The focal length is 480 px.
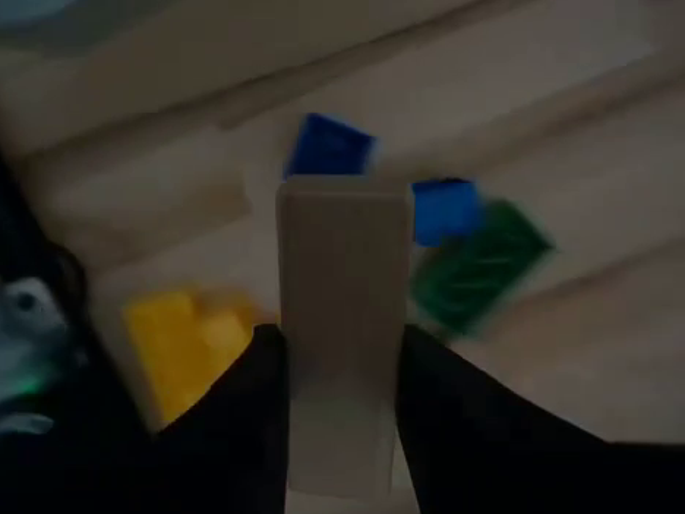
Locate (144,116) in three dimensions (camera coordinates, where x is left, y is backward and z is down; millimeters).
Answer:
(94, -218, -67)

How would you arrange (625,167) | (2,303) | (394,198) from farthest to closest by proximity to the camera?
(625,167) → (2,303) → (394,198)

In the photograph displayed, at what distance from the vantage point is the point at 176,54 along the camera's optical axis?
8.39 inches

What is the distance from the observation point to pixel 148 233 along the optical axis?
9.12 inches

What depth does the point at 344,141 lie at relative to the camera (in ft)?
0.69

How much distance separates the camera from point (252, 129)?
0.23m

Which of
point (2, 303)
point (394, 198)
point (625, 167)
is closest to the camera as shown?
point (394, 198)

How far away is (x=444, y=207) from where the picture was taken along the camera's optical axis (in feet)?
0.69

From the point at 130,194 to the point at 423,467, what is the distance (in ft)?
0.65

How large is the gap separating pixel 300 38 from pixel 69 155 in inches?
4.88

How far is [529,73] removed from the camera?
23.2cm

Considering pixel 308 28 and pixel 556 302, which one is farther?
pixel 556 302

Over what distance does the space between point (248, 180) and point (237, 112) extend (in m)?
0.03

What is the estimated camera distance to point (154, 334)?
224mm

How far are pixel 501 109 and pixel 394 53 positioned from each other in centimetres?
5.8

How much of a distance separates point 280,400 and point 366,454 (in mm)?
43

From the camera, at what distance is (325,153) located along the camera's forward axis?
21.0cm

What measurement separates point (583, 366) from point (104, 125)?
0.28m

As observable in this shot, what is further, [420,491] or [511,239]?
[511,239]

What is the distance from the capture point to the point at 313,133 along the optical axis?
20.8cm

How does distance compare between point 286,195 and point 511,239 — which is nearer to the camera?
point 286,195

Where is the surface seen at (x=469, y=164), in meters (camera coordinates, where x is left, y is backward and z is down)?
(-0.062, -0.239, -0.045)

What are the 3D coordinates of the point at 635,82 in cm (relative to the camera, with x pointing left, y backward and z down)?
(-13.9, -23.8, -8.3)
